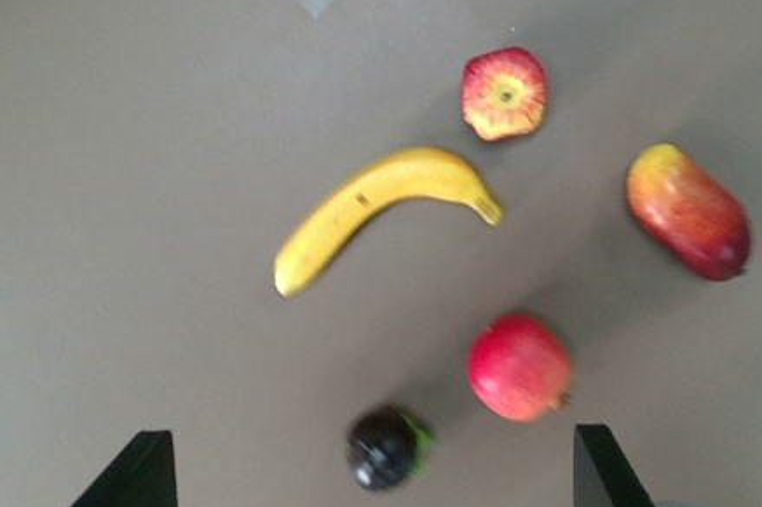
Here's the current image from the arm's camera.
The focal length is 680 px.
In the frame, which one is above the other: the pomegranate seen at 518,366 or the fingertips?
the pomegranate seen at 518,366
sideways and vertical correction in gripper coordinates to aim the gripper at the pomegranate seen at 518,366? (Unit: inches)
3.2 inches right and 4.0 inches down
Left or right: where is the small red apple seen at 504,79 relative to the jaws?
right
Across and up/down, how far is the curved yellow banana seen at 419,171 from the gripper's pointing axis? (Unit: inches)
0.3 inches right and 1.7 inches up
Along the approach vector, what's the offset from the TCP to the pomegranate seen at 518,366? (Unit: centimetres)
about 33.2 centimetres
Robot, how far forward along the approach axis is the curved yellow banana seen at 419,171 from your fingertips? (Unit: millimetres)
about 366 millimetres
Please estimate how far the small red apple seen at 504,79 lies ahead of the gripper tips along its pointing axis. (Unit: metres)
about 0.331 metres
